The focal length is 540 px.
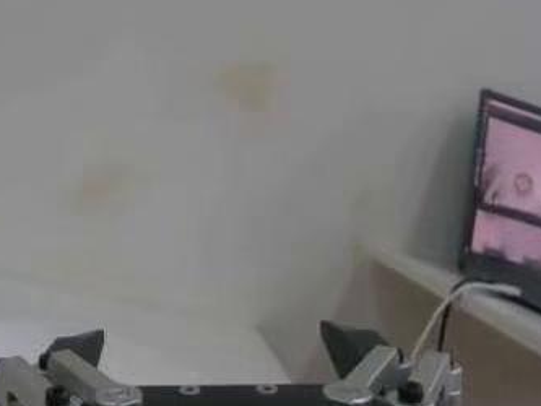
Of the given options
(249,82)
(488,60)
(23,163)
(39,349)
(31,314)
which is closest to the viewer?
(39,349)

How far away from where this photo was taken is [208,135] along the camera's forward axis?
707 millimetres

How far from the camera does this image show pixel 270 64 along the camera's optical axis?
71.8cm

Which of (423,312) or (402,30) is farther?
(423,312)

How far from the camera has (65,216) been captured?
66.2cm

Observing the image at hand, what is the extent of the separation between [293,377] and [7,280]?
1.423ft

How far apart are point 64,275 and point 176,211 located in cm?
17.0

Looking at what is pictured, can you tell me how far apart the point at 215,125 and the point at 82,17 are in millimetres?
214

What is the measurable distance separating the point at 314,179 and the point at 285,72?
0.152m

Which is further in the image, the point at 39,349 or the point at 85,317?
the point at 85,317

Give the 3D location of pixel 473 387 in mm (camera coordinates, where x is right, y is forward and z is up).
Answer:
(315, 889, -291)

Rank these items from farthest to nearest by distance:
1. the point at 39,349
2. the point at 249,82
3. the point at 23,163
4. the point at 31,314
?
1. the point at 249,82
2. the point at 23,163
3. the point at 31,314
4. the point at 39,349

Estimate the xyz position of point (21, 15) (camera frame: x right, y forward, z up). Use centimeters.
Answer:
(-29.8, 60.9, 22.6)

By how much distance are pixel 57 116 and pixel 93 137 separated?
51 millimetres

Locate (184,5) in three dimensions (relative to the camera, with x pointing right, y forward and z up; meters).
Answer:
(-0.110, 0.669, 0.248)

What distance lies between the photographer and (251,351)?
0.669 m

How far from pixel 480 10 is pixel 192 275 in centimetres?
54.9

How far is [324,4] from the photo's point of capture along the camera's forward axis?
728 mm

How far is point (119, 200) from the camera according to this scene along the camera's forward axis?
682 mm

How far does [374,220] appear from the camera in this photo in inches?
31.81

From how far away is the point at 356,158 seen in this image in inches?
30.79

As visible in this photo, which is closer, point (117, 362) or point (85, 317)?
point (117, 362)

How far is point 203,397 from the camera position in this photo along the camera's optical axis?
159mm
